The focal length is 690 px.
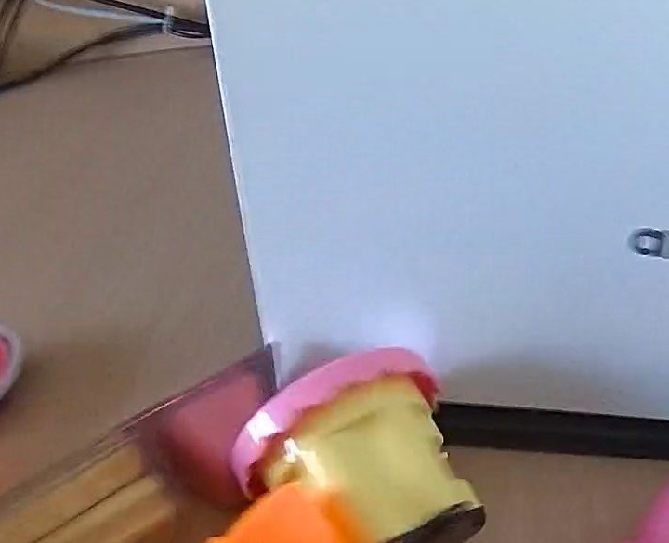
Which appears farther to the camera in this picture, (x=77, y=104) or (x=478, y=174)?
(x=77, y=104)

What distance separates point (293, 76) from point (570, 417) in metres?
0.119

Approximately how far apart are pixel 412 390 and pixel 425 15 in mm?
85

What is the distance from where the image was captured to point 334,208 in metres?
0.176

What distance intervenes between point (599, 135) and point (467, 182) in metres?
0.034

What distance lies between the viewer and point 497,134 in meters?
0.157

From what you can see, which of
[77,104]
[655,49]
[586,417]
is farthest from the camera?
[77,104]

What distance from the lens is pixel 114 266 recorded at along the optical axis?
317 mm

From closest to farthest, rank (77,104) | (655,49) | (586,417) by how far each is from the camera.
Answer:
(655,49)
(586,417)
(77,104)

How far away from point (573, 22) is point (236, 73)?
3.03 inches

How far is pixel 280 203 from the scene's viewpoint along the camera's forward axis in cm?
17.8

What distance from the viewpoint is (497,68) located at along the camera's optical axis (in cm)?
14.9

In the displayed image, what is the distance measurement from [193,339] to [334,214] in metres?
0.108

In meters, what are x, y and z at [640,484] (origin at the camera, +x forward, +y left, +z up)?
(0.180, -0.090, -0.058)

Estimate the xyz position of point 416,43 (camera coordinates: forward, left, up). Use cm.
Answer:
(15.0, -1.8, 5.2)

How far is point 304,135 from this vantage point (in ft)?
0.548

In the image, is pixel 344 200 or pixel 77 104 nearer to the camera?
pixel 344 200

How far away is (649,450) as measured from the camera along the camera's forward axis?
0.182m

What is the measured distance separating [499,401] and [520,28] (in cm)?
10.5

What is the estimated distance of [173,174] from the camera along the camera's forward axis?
0.391 metres

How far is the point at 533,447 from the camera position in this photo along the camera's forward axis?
19.3cm

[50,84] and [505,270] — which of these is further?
[50,84]

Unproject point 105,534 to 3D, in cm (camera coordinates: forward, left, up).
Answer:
(15.3, 5.6, -6.2)
